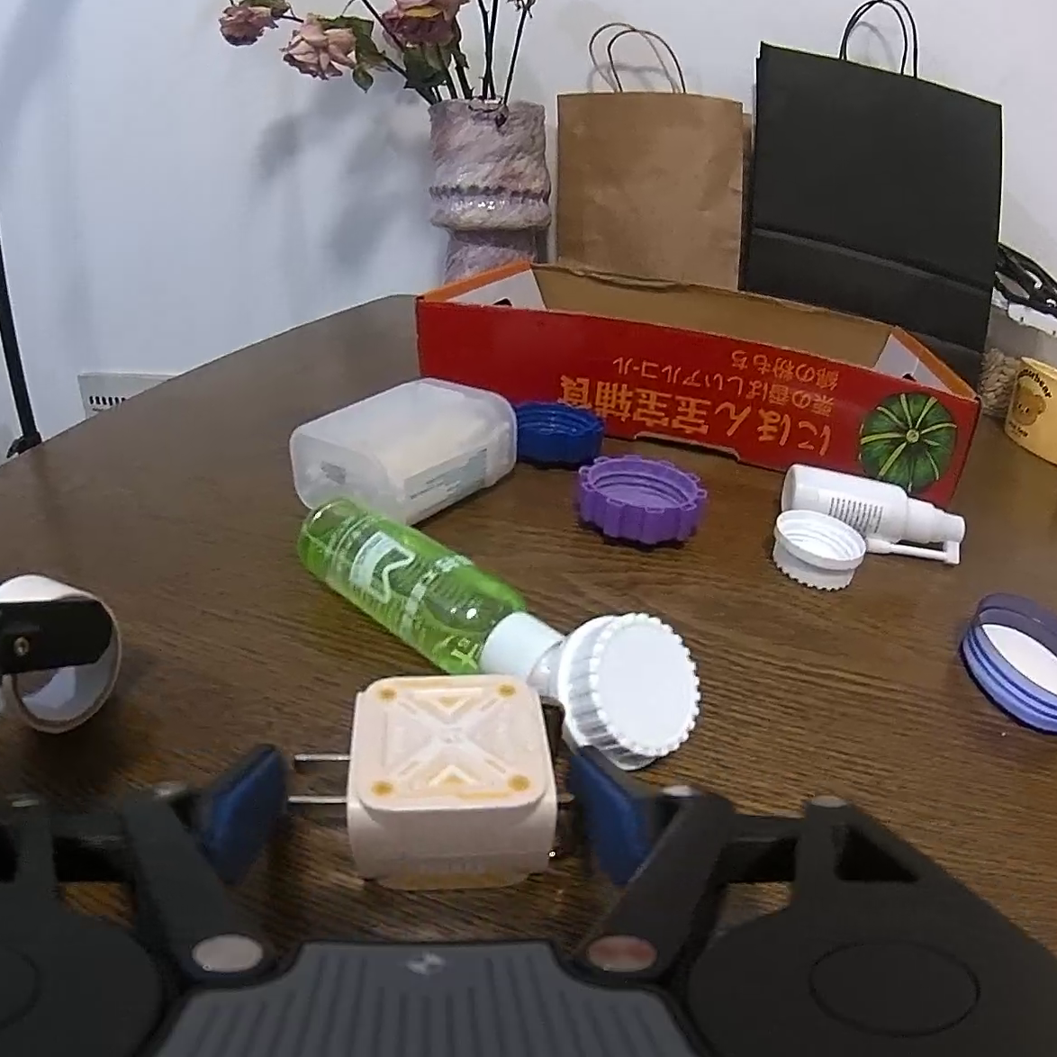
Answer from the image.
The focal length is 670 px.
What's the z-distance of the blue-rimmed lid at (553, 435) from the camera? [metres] 0.316 metres
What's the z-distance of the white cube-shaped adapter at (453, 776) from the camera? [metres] 0.135 metres
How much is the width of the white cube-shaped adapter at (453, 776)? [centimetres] 4.2 centimetres
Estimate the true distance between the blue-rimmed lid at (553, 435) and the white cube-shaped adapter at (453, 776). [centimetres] 22.2 centimetres
